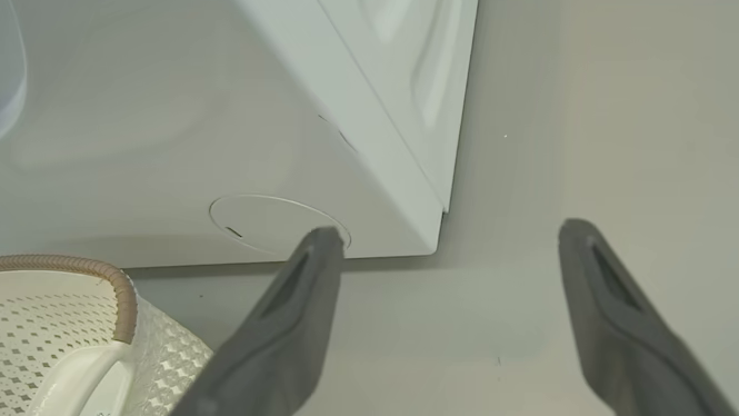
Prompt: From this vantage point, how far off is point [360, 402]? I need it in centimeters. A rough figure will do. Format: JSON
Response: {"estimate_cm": 45}

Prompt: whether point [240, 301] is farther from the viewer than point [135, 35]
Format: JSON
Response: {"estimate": true}

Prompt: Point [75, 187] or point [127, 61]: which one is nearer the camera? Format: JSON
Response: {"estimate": "point [127, 61]"}

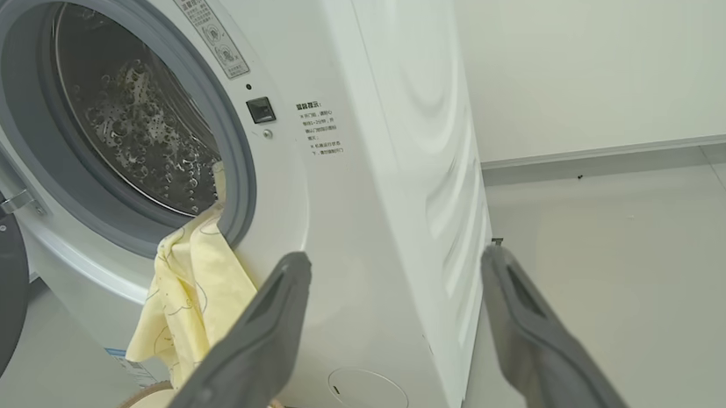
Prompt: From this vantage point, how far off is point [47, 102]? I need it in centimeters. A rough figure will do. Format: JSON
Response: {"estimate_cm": 59}

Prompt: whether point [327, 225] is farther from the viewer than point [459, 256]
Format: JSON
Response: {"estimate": false}

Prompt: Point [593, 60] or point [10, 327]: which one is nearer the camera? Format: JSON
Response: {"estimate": "point [10, 327]"}

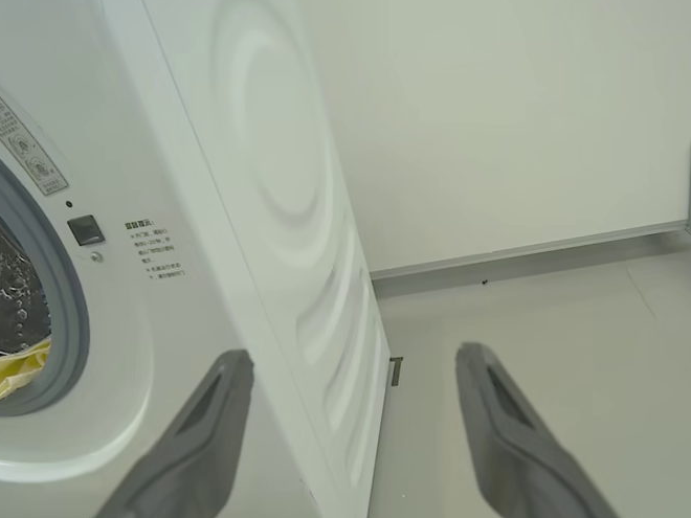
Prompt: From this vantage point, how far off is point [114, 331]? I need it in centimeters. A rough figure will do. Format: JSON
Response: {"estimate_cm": 46}

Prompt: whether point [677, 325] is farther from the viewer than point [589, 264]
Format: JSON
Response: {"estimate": false}

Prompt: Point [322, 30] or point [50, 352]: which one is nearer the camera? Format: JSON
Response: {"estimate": "point [50, 352]"}

